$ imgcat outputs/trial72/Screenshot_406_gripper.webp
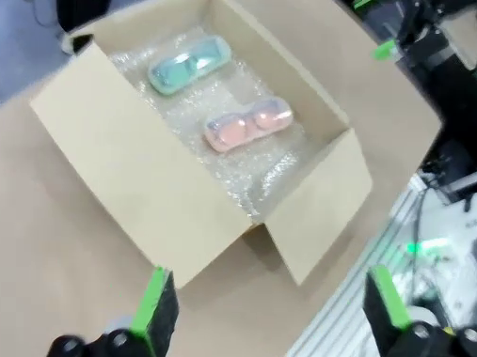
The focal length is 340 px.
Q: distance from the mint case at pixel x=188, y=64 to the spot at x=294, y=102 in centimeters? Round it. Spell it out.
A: Twenty centimetres
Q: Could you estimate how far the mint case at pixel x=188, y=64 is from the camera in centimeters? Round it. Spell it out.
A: Fifty-six centimetres
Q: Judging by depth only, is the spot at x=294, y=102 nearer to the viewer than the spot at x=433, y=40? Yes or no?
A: No
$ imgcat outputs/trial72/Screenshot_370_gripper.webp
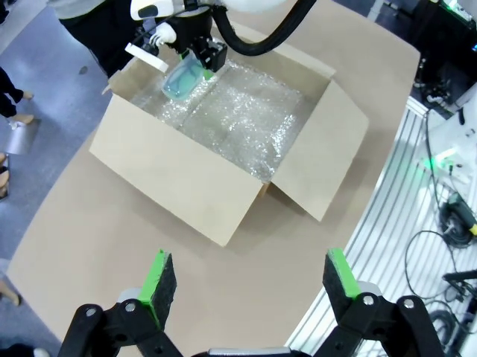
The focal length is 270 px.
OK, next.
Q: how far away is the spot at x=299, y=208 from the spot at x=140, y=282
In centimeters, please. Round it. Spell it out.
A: Thirty-four centimetres
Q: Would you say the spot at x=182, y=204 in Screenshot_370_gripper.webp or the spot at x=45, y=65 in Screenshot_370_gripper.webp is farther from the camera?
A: The spot at x=45, y=65 in Screenshot_370_gripper.webp
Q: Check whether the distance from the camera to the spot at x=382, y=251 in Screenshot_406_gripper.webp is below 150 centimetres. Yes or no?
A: Yes
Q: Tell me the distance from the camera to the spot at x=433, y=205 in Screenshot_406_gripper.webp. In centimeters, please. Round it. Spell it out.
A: Ninety-one centimetres
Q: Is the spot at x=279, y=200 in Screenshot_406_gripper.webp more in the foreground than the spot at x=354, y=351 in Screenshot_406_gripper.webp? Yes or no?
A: Yes
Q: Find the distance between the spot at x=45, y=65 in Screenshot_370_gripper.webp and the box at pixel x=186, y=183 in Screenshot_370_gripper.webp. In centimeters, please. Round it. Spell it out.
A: Two hundred twenty-six centimetres
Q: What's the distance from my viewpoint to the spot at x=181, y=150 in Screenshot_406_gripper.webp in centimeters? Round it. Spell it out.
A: Forty-three centimetres
